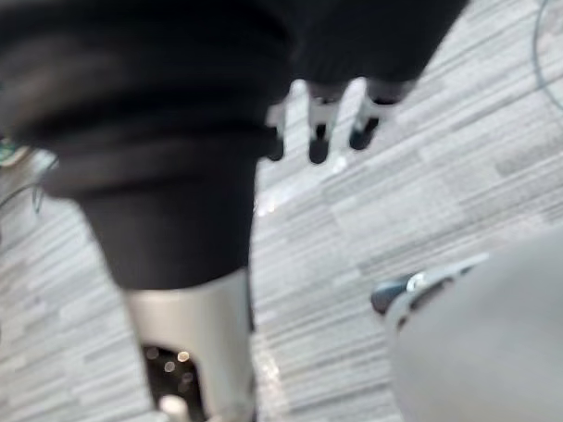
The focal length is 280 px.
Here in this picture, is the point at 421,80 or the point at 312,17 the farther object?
the point at 421,80

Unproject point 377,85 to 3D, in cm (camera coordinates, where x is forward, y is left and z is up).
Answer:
(11.3, -3.7, 4.9)

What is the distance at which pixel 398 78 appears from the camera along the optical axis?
105 millimetres

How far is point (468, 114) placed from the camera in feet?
1.776

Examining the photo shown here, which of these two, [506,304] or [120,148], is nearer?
[120,148]

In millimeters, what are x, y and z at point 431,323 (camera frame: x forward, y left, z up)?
(154, -82, -62)

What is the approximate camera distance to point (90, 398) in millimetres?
714

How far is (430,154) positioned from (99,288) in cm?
92.3

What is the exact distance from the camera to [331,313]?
1.750 feet

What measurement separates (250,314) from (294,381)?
21.93 inches

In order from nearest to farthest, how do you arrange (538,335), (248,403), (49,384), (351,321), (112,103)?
(112,103)
(248,403)
(538,335)
(351,321)
(49,384)

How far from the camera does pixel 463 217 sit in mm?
501

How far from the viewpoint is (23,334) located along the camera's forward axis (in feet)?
2.938

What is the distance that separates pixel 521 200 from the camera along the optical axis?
0.476m

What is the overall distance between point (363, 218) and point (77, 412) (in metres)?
0.916

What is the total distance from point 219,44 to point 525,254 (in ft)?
0.522

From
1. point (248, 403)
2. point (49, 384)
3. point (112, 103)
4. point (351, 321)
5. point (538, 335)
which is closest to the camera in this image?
point (112, 103)

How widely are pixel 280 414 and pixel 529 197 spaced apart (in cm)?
58.5

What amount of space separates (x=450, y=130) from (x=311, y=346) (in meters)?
0.489

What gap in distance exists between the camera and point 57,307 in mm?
855

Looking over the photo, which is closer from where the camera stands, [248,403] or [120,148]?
[120,148]

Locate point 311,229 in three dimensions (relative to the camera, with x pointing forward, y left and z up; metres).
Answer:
(0.594, -0.063, -0.041)

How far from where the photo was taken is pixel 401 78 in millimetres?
107
